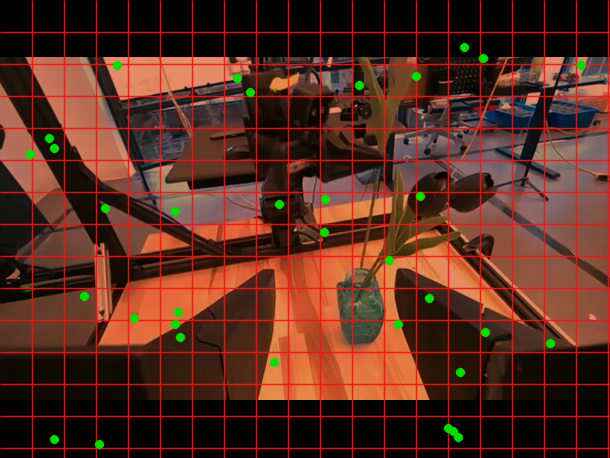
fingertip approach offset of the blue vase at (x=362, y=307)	28.6 cm
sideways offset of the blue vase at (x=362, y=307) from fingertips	6.4 cm right
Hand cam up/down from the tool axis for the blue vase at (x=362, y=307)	down
